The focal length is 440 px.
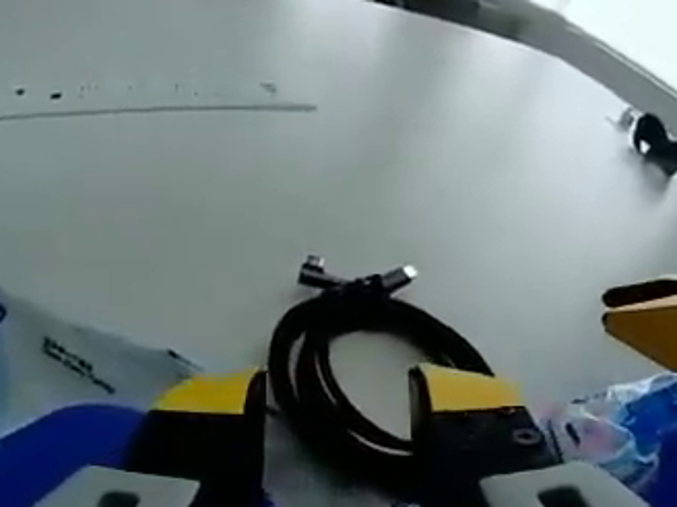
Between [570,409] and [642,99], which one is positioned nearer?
[570,409]

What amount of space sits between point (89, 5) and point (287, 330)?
1.752 ft

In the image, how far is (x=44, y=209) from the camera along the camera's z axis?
7.81 inches

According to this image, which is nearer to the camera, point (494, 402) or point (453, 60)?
point (494, 402)

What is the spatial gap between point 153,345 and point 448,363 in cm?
13.8

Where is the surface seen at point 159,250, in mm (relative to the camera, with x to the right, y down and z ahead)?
(-91, 0, 210)

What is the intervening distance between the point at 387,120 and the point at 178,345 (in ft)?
1.031

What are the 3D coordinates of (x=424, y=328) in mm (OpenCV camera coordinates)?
(43, 39, 217)

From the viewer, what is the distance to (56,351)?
5.45 inches

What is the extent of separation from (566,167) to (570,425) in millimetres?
394

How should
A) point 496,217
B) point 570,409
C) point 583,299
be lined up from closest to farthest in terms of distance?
1. point 570,409
2. point 583,299
3. point 496,217

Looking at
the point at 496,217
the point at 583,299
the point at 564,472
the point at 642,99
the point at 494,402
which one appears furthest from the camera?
the point at 642,99

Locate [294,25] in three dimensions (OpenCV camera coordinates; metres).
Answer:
(-0.065, -0.335, 0.581)

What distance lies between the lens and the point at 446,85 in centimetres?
57.9

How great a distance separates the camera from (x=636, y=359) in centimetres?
26.0

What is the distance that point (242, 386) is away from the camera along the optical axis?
102mm

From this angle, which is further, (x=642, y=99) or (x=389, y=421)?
(x=642, y=99)

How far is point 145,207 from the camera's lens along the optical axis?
0.746 ft

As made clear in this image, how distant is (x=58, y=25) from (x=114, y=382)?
1.450 ft

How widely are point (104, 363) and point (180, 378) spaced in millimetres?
30

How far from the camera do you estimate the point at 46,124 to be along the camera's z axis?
24.7cm

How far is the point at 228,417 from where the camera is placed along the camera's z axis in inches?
3.48

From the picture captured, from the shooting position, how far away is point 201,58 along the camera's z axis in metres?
0.396
